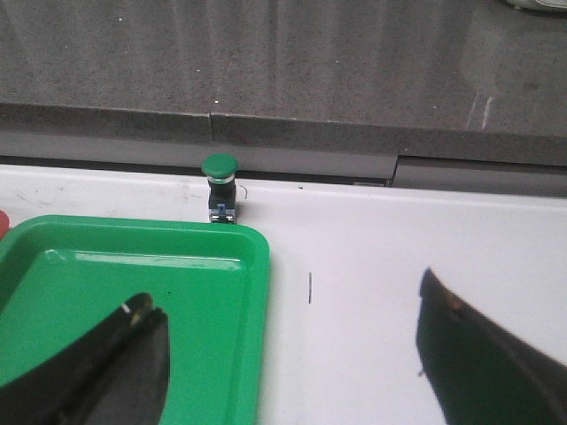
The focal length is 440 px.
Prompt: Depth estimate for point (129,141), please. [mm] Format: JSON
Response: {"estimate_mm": 536}

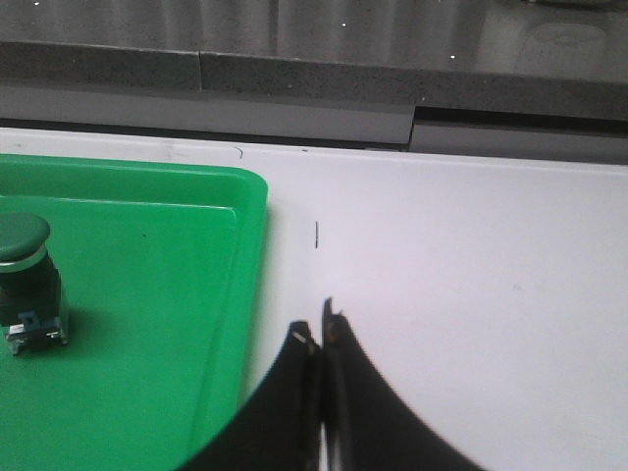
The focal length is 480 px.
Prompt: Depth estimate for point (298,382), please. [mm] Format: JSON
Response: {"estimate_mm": 84}

